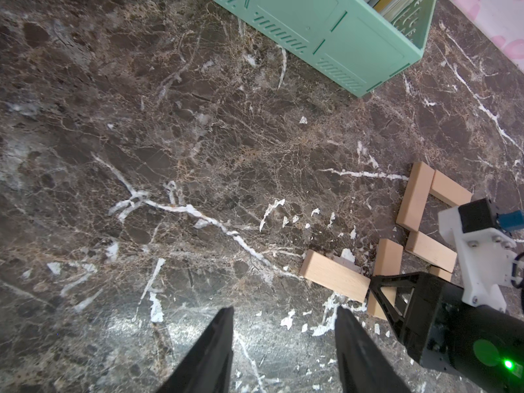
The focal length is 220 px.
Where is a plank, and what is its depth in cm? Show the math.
Pixel: (322, 271)
Opposite edges: (329, 288), (340, 265)
Span in pixels = √((340 − 329)² + (288 − 265)²) = 25 px
Actual span ≈ 2.8 cm
Distance = focal length × actual span ÷ span in pixels = 220 × 2.8 ÷ 25 = 24.6 cm
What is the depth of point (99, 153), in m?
0.19
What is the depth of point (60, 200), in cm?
17.8
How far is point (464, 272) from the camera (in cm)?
19.2
